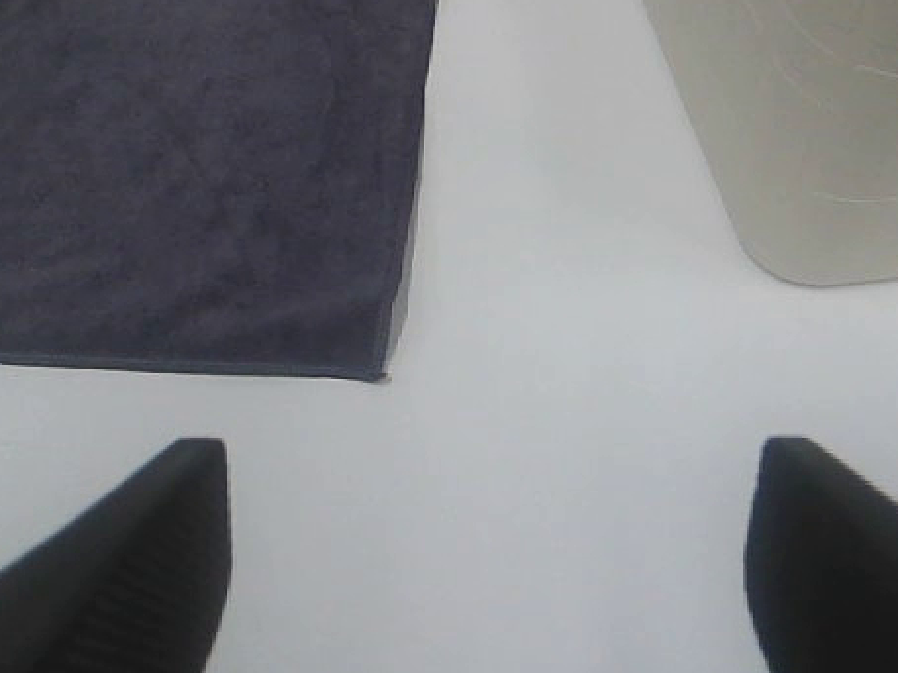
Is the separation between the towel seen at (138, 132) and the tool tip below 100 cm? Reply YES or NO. YES
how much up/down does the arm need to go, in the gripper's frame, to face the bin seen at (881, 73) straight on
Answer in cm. up: 0.9 cm
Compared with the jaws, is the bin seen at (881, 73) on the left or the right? right
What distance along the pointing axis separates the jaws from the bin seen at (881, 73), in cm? 23.3 cm
